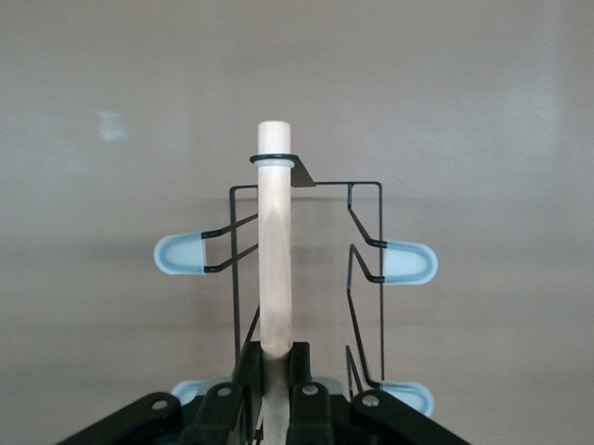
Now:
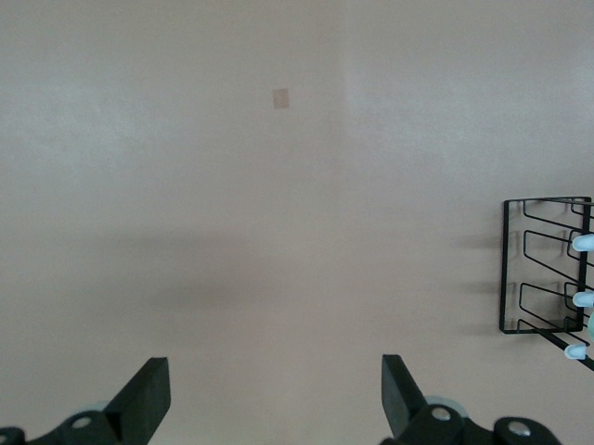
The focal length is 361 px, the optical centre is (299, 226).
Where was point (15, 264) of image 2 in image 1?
out of view
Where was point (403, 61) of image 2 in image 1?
[278, 77]
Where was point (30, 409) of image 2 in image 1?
out of view
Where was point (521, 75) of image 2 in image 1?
[437, 99]
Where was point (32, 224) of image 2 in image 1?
out of view
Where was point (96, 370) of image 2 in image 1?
out of view
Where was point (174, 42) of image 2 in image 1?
out of view
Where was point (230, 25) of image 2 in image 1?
[36, 23]
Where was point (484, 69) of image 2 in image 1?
[388, 90]
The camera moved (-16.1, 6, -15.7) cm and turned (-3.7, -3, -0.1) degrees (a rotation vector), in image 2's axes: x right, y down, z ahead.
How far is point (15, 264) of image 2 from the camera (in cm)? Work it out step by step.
Same point in image 1: out of view, so can't triangulate
Depth ≈ 61.5 cm
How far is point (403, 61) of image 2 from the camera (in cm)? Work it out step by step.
Same point in image 1: (278, 77)
Lens distortion: small
Without the rotation = (278, 77) rotated by (3.7, 3, 0.1) degrees = (297, 49)
Disparity in x = 297 - 403 = -106 px
Pixels from centre = 297 - 299 = -2 px
Depth = (focal length · move right - pixels from centre · move ahead) / disparity = (361 · (-16.1) - (-2) · (-15.7)) / (-106) = (-5812.1 - 31.4) / (-106) = -5843.5 / (-106) = 55.1 cm
